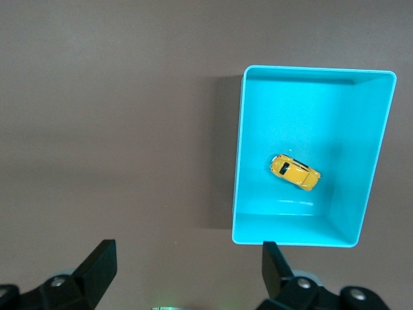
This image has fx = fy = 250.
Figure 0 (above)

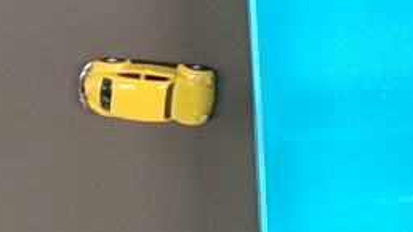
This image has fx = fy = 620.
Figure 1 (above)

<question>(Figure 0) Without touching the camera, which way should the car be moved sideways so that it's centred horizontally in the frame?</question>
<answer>left</answer>
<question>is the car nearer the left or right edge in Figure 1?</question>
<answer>left</answer>
